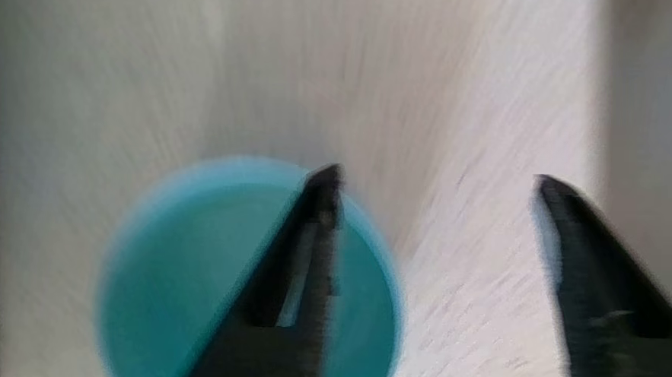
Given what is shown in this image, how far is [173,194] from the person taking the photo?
22.0 cm

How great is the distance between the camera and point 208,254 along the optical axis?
219mm

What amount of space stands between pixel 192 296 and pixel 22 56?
0.134 metres

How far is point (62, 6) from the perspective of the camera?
237mm

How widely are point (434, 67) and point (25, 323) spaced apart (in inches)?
8.78

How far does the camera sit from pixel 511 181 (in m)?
0.211

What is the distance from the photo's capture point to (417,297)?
0.217m

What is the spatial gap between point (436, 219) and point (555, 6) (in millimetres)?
108

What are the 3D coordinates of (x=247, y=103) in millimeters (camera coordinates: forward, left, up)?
(228, 39, 38)

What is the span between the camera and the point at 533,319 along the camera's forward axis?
0.209m

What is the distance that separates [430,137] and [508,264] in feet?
0.220

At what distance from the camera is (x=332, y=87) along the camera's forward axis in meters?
0.223

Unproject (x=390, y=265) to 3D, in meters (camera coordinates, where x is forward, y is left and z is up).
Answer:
(0.220, -0.025, -0.035)

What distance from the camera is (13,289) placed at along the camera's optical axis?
0.801 ft

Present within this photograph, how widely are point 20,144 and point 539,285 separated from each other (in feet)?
0.800

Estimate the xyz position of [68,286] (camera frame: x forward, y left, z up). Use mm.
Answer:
(240, 123, -46)

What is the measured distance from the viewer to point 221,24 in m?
0.229

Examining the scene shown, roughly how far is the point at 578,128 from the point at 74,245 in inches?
9.24
